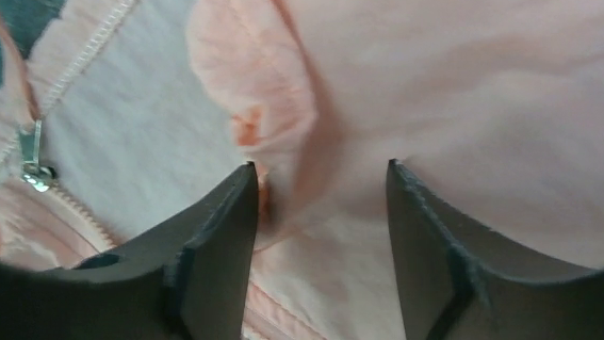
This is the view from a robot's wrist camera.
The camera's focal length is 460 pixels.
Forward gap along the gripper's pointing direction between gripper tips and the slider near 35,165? 0.023 m.
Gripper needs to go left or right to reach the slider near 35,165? Left.
